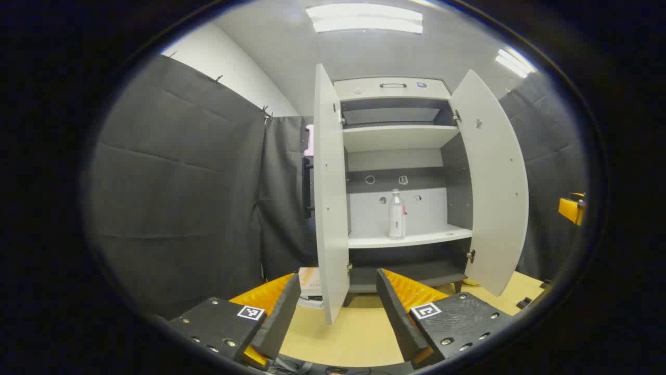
The depth of point (206, 212) exceeds that of the cabinet at (395, 91) by 124 millimetres.
Weighing point (244, 273) against the bottle at (396, 214) for camera distance, the nearer is the bottle at (396, 214).
From the viewpoint of this photo, point (236, 288) is 703 millimetres away.
